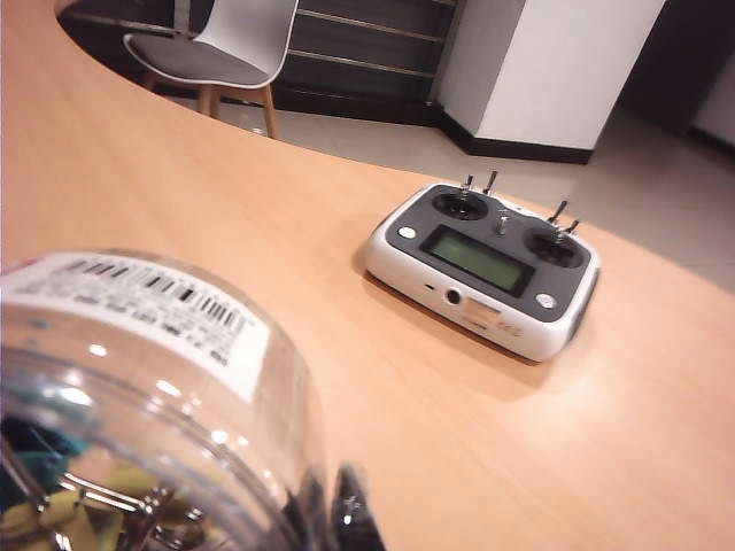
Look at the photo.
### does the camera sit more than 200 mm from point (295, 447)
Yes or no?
no

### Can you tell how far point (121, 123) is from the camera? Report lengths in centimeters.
56 cm

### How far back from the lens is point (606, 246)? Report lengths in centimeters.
60 cm

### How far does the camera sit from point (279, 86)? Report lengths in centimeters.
296 cm

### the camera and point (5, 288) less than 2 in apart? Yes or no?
no

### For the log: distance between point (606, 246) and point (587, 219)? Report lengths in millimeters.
2350 mm

